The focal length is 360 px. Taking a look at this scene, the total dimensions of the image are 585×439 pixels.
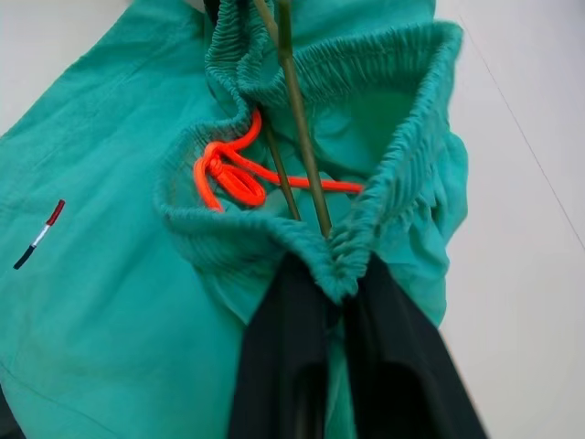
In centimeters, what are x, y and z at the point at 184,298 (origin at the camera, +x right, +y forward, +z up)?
(-4.6, 15.9, -3.5)

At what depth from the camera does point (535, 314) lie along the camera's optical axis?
278mm

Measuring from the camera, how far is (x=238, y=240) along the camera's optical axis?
9.0 centimetres

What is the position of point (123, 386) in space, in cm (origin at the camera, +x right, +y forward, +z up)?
(-6.6, 14.5, -6.8)

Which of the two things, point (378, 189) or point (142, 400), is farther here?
point (142, 400)

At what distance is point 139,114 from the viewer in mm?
189

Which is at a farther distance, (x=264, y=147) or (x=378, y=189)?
(x=264, y=147)

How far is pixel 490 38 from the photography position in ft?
1.082

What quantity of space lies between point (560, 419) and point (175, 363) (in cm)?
28.7

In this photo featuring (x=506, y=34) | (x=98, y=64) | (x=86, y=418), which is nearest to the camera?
(x=86, y=418)

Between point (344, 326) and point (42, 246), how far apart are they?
14.4 centimetres

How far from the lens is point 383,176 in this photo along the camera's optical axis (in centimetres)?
7.8

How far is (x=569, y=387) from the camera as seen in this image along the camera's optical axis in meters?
0.276

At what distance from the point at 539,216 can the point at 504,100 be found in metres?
0.106

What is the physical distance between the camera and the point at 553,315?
0.286 metres

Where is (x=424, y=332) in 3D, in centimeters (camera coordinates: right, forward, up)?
(2.4, 6.5, -2.0)

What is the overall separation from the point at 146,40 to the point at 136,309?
14.1 centimetres

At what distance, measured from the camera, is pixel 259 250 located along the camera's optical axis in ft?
0.292

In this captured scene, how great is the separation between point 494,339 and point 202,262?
238mm

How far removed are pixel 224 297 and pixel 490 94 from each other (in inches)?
11.83

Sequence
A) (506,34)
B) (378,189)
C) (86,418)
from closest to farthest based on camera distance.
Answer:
(378,189), (86,418), (506,34)

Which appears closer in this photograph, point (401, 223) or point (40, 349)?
point (401, 223)

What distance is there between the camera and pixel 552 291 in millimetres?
292
